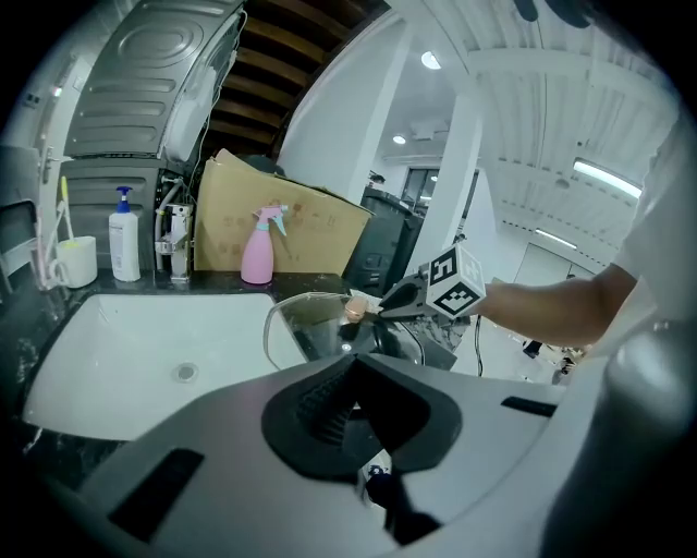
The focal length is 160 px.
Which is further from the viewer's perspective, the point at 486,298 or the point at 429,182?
the point at 429,182

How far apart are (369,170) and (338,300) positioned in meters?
0.736

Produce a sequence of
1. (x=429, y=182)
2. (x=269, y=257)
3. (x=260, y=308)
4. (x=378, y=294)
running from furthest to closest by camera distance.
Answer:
1. (x=429, y=182)
2. (x=378, y=294)
3. (x=269, y=257)
4. (x=260, y=308)

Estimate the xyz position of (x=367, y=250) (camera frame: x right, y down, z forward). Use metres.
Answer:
(0.119, -0.186, 1.169)

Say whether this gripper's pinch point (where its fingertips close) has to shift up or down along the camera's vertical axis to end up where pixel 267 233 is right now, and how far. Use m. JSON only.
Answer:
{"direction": "up", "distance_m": 0.161}

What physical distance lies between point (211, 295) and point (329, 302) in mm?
281

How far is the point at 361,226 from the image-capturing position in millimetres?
610

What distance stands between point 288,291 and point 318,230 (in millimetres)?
218

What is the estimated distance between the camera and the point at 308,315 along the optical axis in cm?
33.8

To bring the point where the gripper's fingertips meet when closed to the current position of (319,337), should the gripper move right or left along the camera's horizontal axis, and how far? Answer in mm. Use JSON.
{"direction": "left", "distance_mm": 65}

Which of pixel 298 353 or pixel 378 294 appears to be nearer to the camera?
pixel 298 353

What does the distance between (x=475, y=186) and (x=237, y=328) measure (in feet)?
19.756

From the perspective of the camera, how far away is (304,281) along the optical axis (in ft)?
1.668

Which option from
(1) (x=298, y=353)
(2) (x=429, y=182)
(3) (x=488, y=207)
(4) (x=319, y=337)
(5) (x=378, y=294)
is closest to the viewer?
(1) (x=298, y=353)

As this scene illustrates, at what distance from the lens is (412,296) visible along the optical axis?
1.031ft

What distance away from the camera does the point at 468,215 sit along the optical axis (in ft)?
14.006

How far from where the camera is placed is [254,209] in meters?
0.372

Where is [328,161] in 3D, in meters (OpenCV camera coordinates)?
(-0.145, -0.733, 0.930)

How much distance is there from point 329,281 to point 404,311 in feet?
1.086

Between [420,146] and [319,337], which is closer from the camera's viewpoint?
[319,337]

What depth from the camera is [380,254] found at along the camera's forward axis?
127.6 cm

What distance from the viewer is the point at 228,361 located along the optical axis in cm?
19.5

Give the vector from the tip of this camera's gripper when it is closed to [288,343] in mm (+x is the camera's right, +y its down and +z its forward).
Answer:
(-110, 57, 136)

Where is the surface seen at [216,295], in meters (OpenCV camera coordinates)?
(-0.306, 0.046, 0.312)

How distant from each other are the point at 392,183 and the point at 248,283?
20.020 ft

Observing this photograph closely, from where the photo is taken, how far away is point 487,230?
3.955m

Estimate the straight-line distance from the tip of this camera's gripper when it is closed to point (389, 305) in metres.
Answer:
0.245
